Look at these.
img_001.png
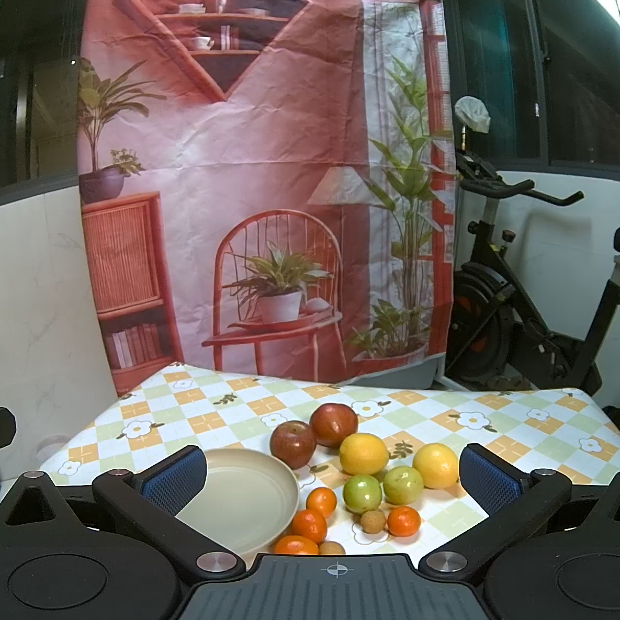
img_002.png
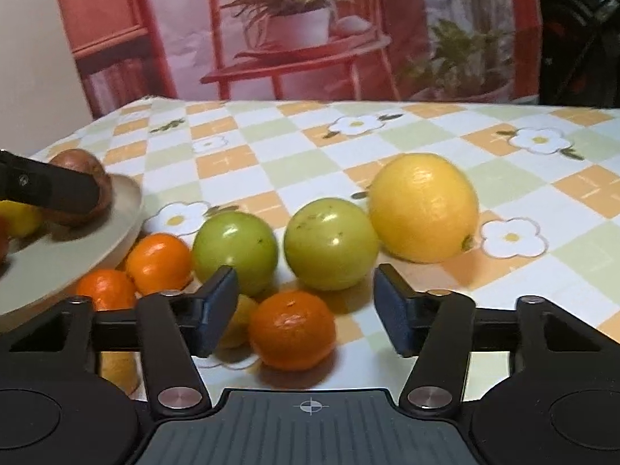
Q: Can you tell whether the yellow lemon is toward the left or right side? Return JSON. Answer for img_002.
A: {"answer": "right"}
